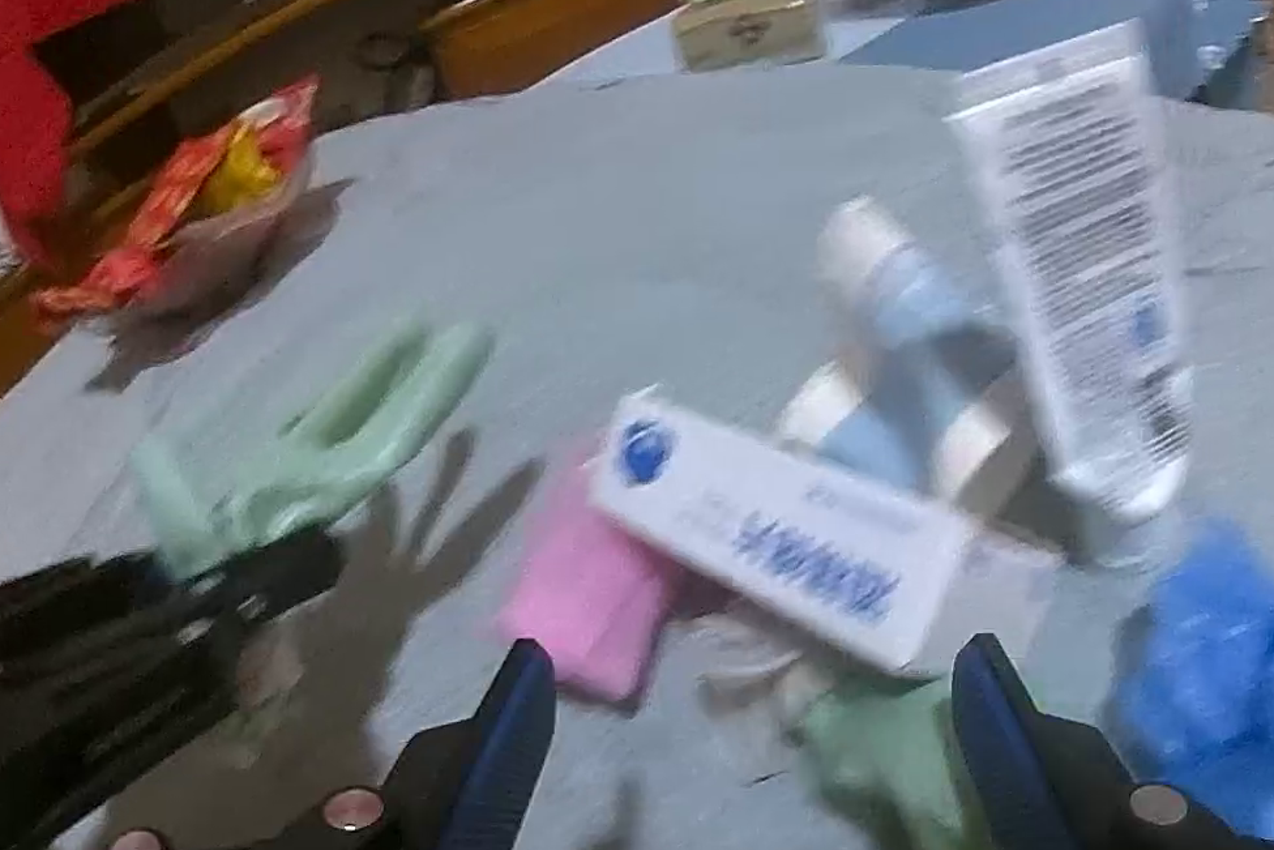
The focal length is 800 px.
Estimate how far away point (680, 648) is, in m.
0.215
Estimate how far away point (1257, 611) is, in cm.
14.1
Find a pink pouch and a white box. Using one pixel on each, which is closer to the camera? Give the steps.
Pink pouch: at (590, 592), depth ≈ 19.8 cm
White box: at (886, 575), depth ≈ 13.7 cm
Comparison: 13.7 < 19.8
Closer: white box
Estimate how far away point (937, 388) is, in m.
0.194
